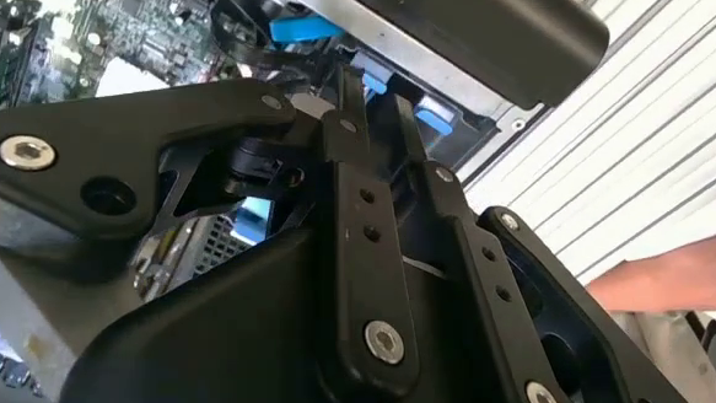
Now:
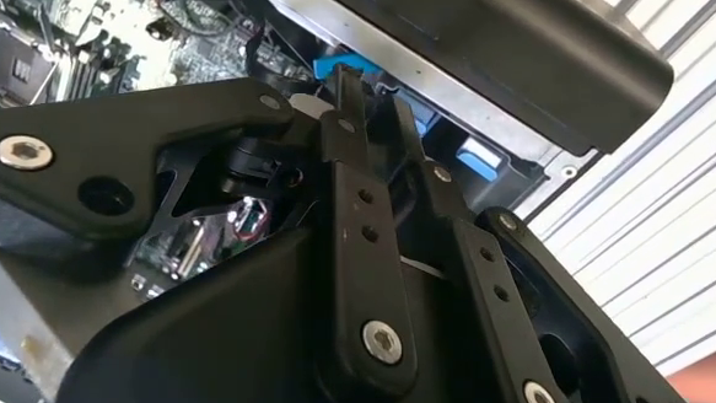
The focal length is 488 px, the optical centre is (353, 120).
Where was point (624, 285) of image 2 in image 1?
[542, 217]
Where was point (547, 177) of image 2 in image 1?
[498, 130]
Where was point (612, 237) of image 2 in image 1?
[533, 175]
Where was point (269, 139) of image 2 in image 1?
on the gripper
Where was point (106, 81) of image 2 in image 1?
[16, 43]
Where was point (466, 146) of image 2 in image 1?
[422, 104]
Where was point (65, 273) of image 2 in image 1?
on the gripper
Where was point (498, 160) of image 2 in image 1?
[451, 115]
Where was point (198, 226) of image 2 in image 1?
hidden
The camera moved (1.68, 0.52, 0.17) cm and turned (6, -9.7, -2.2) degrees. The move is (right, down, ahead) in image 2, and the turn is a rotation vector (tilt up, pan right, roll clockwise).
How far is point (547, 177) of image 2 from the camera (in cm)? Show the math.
Same point in image 1: (498, 130)
Lens distortion: small
Corrected for the turn = (498, 130) rotated by (-6, 9.7, 2.2) degrees = (594, 192)
Disparity in x = 594 - 547 = 47 px
Pixels from centre = 594 - 353 = 241 px
Depth = (focal length * move right - pixels from centre * move ahead) / disparity = (488 * 1.68 - 241 * 0.17) / 47 = (819.84 - 40.97) / 47 = 778.87 / 47 = 16.6 cm
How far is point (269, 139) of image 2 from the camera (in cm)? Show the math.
Same point in image 1: it moves with the camera, so can't triangulate
Depth by eye ~ 10.8 cm
